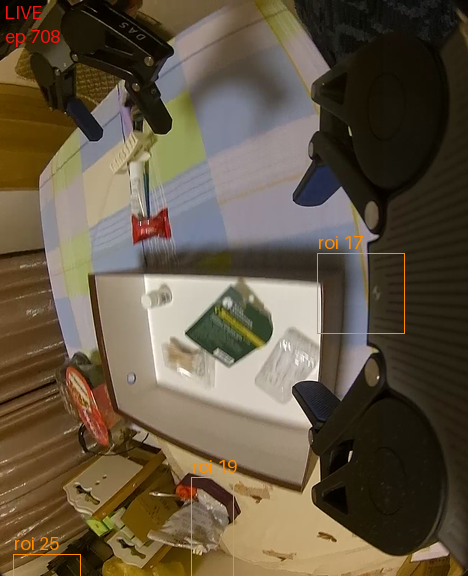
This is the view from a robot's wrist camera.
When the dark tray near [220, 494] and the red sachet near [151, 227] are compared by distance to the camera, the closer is the red sachet.
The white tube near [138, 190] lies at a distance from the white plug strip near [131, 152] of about 0.068 metres.
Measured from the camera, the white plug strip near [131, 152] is 0.377 metres away.
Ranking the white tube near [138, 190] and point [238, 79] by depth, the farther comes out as the white tube near [138, 190].
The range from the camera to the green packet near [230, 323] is 0.356 metres.
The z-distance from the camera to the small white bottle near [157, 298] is 0.410 metres.
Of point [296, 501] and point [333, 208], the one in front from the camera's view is point [333, 208].
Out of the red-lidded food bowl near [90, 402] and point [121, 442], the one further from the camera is point [121, 442].
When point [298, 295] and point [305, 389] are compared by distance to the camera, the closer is point [305, 389].
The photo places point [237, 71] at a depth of 0.300 metres.
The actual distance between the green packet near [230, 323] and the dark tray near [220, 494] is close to 0.917 metres.
